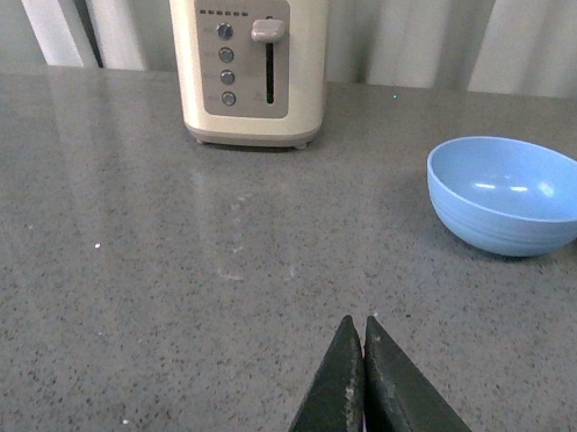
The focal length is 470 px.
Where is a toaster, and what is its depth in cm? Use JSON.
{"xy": [247, 8], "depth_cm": 39.8}
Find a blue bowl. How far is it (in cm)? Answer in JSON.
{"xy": [511, 196], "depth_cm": 40.3}
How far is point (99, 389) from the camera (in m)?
0.25
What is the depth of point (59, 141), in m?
0.51
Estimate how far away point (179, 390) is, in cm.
25.3
